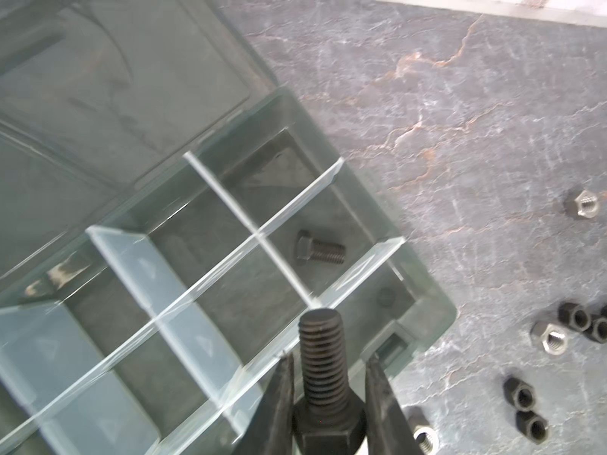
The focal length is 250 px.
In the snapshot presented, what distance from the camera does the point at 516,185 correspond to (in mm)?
226

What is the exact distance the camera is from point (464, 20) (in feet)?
0.788

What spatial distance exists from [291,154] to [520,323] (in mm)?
252

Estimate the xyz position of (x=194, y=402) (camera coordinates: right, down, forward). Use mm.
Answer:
(-82, 125, 205)

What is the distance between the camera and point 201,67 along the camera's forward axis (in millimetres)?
225

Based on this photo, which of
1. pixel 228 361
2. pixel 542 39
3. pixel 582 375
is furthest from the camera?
pixel 542 39

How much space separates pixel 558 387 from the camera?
210 mm

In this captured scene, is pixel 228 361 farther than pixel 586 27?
No

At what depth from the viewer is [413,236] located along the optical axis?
0.220 meters

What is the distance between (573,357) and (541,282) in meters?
0.071

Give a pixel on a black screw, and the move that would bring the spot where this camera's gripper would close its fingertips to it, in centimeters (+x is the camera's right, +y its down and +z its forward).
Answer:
[323,378], offset (-0.3, -0.7, -1.7)

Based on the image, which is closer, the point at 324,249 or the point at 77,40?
the point at 324,249

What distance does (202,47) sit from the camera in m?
0.227

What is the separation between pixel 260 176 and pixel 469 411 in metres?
0.261

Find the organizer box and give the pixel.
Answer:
(436,311)

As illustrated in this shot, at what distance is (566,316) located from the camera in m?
0.208

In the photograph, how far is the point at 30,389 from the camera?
15.7 cm

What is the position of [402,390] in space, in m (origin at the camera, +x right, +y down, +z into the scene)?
(0.085, 0.129, 0.209)

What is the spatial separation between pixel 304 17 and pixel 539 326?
0.343 meters
